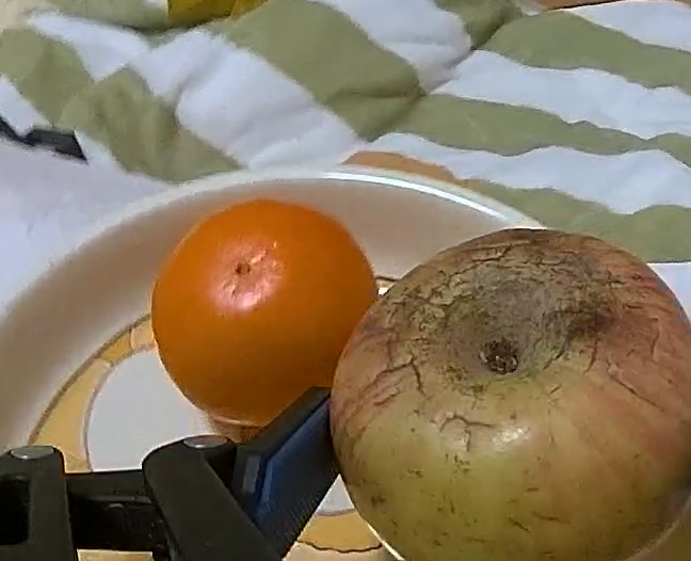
does the camera sit more than 20 cm from the spot at 241,495 -> no
Distance of the spot at 530,58 from camera < 140 cm? -> yes
closer one? the spot at 65,342 / the spot at 325,57 -> the spot at 65,342
Pick the nearer of the spot at 334,108 and the spot at 270,491. -> the spot at 270,491
The spot at 508,415 — depth? Measure in centimetres. -> 11.0 cm
what's the real distance the spot at 241,495 to the spot at 530,58
Measure in centimetres. -> 58.0 cm
distance from the spot at 325,57 to the spot at 508,415? Measure in centimetres. -> 48.7 cm
